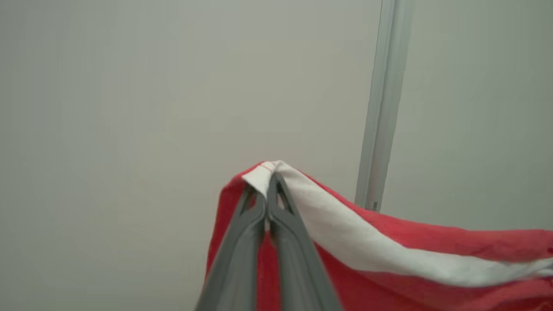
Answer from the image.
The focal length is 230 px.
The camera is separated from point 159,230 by 360 millimeters.
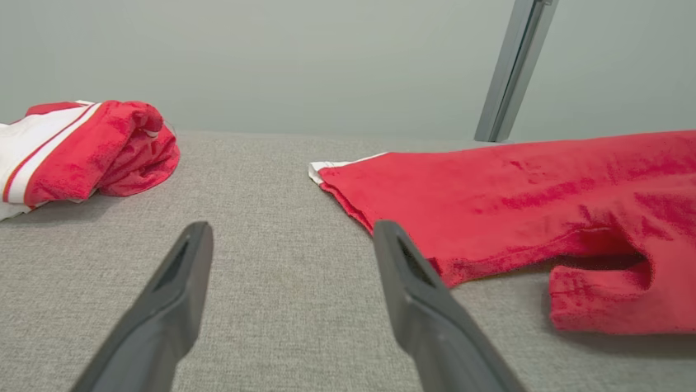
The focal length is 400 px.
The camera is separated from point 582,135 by 771 millimeters.
